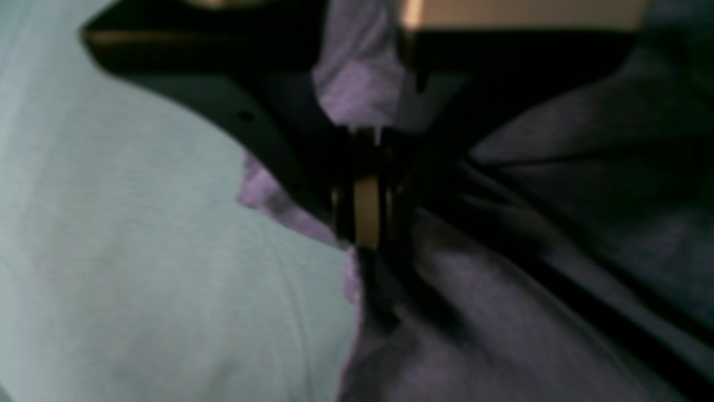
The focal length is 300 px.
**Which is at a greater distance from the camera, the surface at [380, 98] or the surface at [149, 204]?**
surface at [149, 204]

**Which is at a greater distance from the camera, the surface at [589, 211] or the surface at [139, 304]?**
surface at [139, 304]

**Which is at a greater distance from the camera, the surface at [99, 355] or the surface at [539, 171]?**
surface at [99, 355]

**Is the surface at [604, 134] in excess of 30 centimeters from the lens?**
nope

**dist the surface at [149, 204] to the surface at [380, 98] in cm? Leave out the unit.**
17.2

